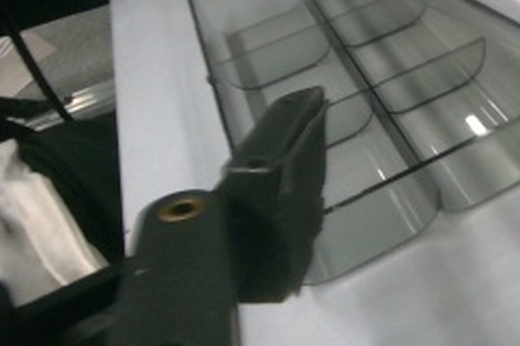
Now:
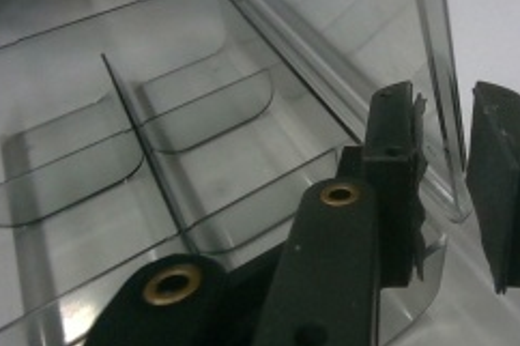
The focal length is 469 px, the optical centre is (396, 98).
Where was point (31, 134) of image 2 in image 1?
[244, 33]
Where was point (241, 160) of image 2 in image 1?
[401, 55]
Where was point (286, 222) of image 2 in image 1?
[439, 98]
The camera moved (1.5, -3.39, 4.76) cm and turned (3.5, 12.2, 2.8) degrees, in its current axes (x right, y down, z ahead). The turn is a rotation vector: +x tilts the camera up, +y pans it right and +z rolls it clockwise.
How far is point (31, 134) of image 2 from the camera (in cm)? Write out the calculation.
Same point in image 1: (244, 33)
Lens distortion: too large to triangulate
Depth ≈ 22.0 cm
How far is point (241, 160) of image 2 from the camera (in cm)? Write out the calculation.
Same point in image 1: (401, 55)
Lens distortion: small
With the camera's turn undone = (401, 55) rotated by (-3.5, -12.2, -2.8) degrees = (299, 86)
Parallax in y = 86 - 160 = -74 px
Pixels from centre = 86 - 98 = -12 px
Depth = (focal length × move down - pixels from centre × move ahead) / parallax = (469 × (-3.39) - (-12) × 4.76) / (-74) = (-1589.91 - (-57.12)) / (-74) = -1532.79 / (-74) = 20.7 cm
